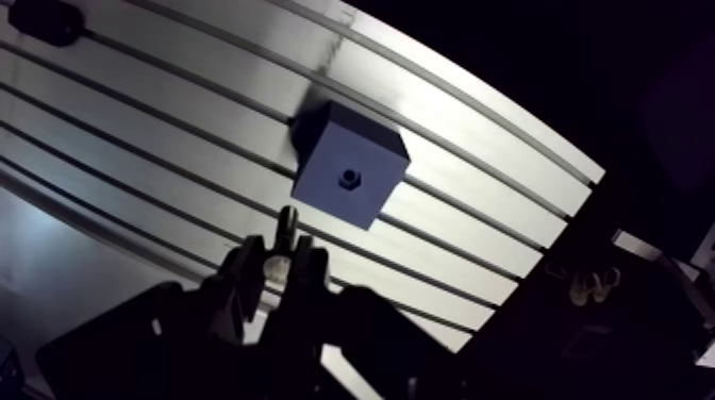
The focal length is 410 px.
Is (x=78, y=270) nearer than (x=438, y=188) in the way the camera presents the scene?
No

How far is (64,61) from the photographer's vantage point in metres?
0.33

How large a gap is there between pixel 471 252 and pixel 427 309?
0.317 feet

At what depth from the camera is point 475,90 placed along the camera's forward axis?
366mm

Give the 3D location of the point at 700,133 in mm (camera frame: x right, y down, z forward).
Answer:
(1013, -226, 851)

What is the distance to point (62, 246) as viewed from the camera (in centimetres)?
42.9

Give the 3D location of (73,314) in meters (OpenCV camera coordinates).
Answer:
(-0.416, 0.154, 0.489)

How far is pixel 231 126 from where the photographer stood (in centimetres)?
37.9

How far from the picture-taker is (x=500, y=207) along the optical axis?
1.404ft

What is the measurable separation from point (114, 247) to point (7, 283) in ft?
0.88

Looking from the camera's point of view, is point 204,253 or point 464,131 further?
point 204,253

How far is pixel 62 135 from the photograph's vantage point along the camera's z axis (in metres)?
0.37

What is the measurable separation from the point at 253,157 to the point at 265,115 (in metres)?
0.05

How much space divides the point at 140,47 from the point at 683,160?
1.29 m

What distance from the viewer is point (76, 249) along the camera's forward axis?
1.417 ft

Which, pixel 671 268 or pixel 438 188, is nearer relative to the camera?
pixel 438 188

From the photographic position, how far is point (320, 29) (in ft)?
1.11
